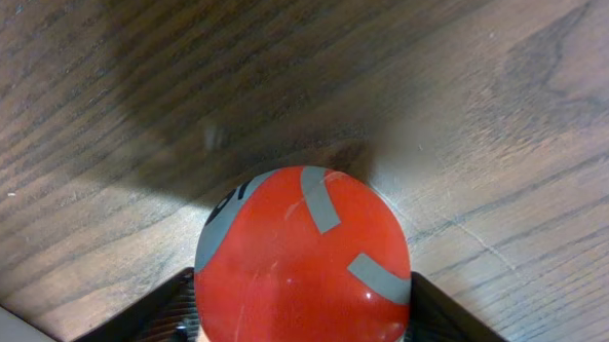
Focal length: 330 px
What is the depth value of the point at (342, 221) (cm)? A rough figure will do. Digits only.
8
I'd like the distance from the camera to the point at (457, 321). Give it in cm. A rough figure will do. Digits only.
7
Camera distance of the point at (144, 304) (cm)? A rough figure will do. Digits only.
7
